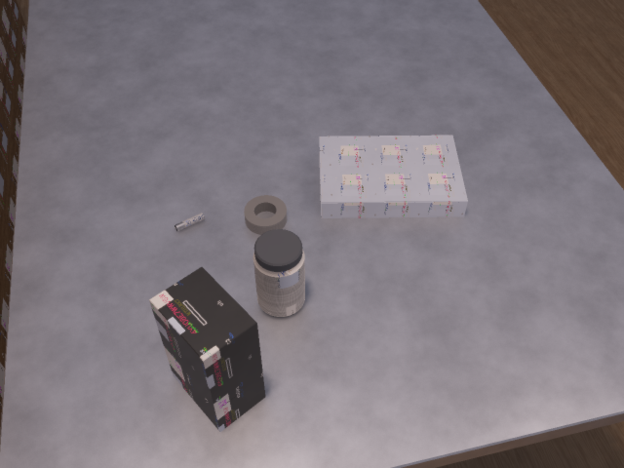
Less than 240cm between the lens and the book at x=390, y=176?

Yes.

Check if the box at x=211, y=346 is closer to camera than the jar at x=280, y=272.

Yes.

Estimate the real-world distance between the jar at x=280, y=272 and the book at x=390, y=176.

27.8cm.

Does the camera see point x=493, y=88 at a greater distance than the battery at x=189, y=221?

Yes.

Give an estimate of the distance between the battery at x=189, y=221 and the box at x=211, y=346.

34.3cm.

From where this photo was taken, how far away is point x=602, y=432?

173.9cm.

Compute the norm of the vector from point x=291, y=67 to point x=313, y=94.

8.8cm.

